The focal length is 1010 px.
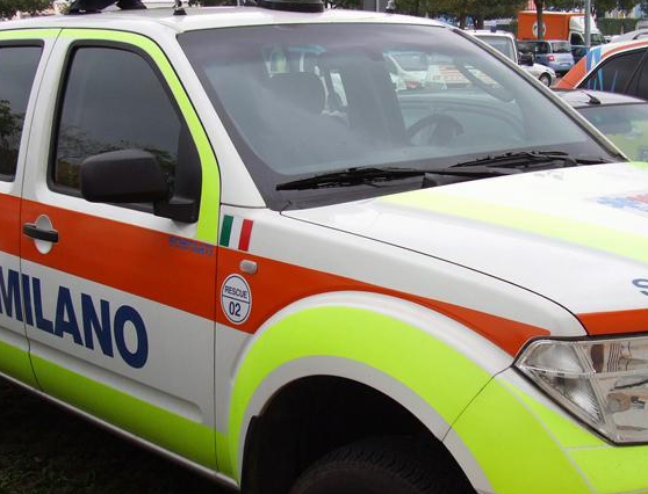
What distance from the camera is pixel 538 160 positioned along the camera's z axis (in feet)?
11.6

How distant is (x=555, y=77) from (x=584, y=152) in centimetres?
2374

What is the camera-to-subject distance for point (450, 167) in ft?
11.1

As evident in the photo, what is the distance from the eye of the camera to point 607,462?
2211 mm

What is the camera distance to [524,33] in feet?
149

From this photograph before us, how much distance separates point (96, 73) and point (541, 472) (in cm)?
237

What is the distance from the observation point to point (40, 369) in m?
4.08

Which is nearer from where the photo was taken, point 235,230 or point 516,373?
point 516,373

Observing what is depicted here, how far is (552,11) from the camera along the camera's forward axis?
56.3m

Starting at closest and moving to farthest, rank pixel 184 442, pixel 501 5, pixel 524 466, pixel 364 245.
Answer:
pixel 524 466 < pixel 364 245 < pixel 184 442 < pixel 501 5

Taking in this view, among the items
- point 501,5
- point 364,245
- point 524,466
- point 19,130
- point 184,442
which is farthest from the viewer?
point 501,5

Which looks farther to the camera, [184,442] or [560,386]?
[184,442]

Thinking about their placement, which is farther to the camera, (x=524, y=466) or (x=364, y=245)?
(x=364, y=245)

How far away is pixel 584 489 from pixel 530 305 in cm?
44

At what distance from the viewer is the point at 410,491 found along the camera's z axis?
248 cm

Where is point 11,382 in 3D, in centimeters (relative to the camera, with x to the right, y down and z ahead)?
(-135, 59, 444)

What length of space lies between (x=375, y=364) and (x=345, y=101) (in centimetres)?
128

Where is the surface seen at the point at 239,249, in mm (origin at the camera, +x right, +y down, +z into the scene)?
(-252, 10, 3073)

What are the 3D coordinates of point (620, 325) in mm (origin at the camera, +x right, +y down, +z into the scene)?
(682, 179, 2297)

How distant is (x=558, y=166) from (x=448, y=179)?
49 cm

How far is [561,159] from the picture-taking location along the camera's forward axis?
3.60 metres

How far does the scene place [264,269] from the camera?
299 centimetres

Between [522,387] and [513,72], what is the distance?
2.16 metres
